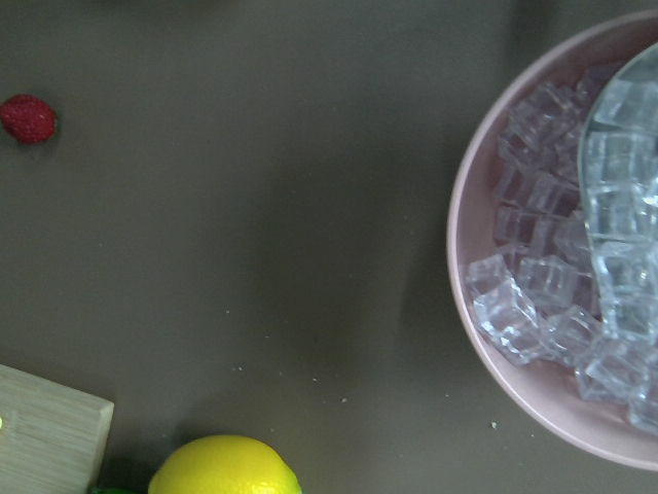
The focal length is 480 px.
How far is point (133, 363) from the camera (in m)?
0.338
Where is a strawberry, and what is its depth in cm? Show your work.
Pixel: (28, 118)
Endpoints: (11, 135), (44, 102)
Span in pixels = √((44 - 11)² + (135 - 102)²) = 47 px
Physical span ≈ 3.0 cm
Distance = focal length · physical span / span in pixels = 480 · 3.0 / 47 = 30.6 cm
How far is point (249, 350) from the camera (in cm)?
33.0
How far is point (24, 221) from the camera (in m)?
0.340
